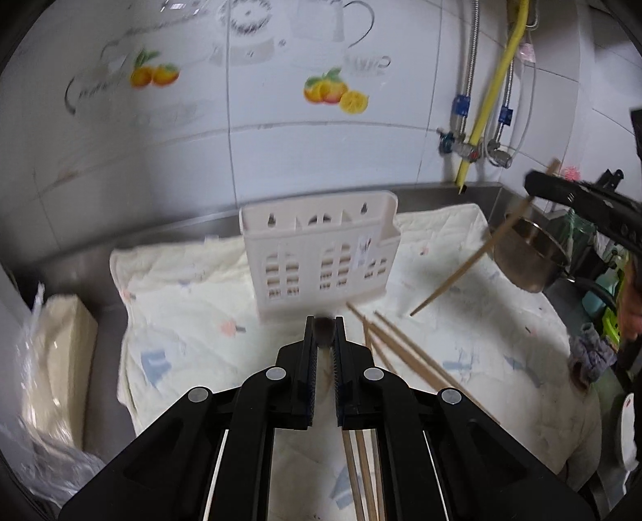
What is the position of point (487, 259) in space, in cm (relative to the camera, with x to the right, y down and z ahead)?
(35.7, -0.2, 45.5)

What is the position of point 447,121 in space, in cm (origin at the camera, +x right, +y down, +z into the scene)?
(23.5, -26.2, 37.9)

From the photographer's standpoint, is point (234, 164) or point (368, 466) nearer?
point (368, 466)

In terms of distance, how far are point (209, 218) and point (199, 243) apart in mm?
36

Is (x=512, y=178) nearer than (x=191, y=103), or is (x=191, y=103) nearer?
(x=191, y=103)

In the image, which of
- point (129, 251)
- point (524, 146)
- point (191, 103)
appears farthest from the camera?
point (524, 146)

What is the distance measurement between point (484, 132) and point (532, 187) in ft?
1.261

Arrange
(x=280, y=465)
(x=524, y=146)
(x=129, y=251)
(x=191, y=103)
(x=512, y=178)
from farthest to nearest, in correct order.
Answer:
(x=512, y=178) > (x=524, y=146) > (x=129, y=251) > (x=191, y=103) > (x=280, y=465)

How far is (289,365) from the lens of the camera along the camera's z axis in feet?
0.289

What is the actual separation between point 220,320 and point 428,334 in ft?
0.938

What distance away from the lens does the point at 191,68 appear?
0.205 m

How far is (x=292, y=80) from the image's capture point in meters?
0.263

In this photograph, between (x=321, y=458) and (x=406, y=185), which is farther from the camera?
(x=406, y=185)

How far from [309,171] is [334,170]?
0.136 feet

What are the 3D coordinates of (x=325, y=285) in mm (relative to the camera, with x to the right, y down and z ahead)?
(5, 31, 307)

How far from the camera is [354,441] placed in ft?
0.690

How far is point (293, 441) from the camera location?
208 millimetres

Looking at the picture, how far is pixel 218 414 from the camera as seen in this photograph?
65 millimetres

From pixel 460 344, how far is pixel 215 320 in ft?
1.119

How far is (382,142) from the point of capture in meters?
0.370

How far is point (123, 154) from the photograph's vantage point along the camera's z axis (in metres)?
0.231

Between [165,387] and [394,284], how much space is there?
362 mm

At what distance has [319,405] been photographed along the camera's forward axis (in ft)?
0.796
